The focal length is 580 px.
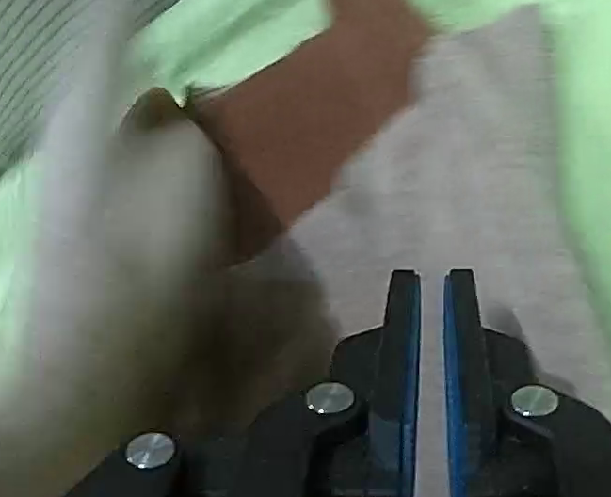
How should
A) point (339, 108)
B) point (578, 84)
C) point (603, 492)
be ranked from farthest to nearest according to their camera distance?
point (339, 108) → point (578, 84) → point (603, 492)

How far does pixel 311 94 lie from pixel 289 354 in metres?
0.103

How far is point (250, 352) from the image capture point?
8.67 inches

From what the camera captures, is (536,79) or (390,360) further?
(536,79)

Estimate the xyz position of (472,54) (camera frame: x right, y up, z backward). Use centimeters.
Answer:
(5.5, 6.4, -17.9)

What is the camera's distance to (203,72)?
0.987 ft

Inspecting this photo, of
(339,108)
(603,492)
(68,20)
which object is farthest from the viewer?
(68,20)

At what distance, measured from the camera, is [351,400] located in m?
0.083

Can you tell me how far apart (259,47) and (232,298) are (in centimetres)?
12.3

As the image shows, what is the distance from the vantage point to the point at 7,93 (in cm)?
42.7

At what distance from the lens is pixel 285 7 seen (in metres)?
0.258

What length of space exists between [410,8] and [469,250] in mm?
99

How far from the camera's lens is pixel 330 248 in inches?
8.18

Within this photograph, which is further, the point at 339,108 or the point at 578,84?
the point at 339,108

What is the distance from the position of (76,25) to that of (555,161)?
0.327m

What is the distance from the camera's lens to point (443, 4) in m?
0.197

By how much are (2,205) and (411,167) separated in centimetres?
48.4

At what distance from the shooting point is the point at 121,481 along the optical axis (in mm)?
71

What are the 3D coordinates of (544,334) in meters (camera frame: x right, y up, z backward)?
(0.062, -0.025, -0.144)

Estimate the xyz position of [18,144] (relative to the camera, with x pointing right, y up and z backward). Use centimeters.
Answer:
(-27.4, 8.2, -49.3)

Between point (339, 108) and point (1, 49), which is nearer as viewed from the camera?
point (339, 108)

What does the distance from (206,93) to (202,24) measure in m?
0.044

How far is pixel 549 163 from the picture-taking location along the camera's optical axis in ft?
0.513
